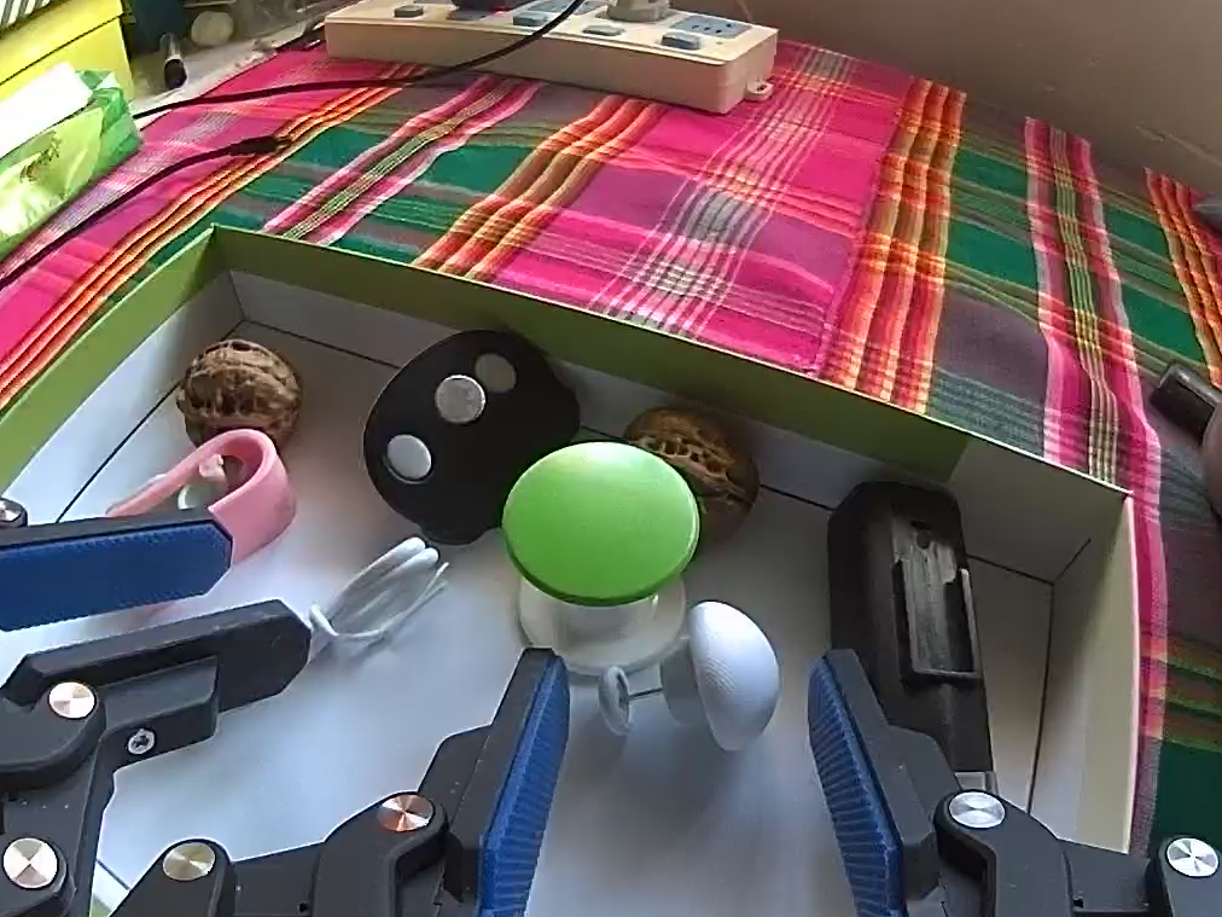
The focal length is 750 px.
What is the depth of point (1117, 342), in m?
0.226
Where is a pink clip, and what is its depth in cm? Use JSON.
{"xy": [261, 504], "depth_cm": 14.2}
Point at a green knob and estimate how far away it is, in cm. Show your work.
Pixel: (603, 526)
Opposite edges: (501, 523), (698, 523)
Size in the image = 698 - 501 = 197 px
Real size ≈ 3.3 cm
Depth = focal length · real size / size in the image = 750 · 3.3 / 197 = 12.6 cm
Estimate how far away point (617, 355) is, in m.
0.155
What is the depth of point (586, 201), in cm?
24.3
